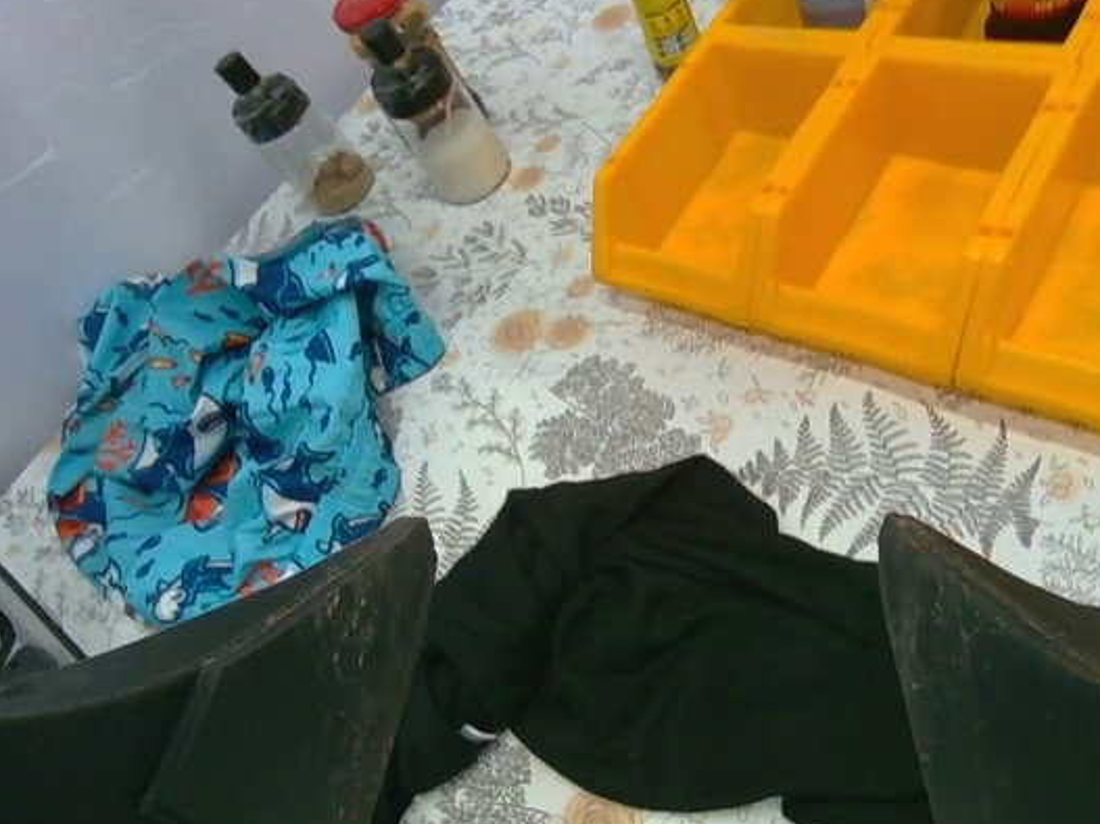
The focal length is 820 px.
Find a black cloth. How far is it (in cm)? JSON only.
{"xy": [691, 660], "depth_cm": 39.7}
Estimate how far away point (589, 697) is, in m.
0.39
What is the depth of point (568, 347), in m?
0.55
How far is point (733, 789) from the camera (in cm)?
36.4
